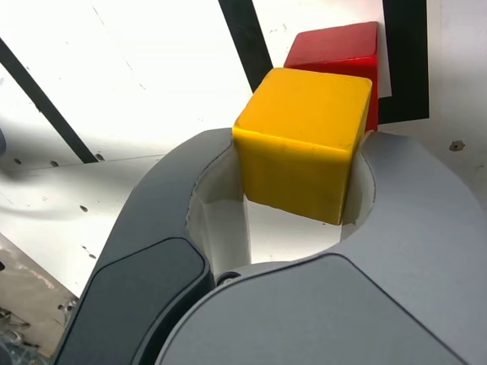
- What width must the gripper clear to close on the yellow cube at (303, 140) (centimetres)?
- approx. 3.9 cm
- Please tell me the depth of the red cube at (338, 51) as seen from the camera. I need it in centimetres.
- approx. 14.4 cm
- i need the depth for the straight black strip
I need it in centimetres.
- approx. 26.3 cm
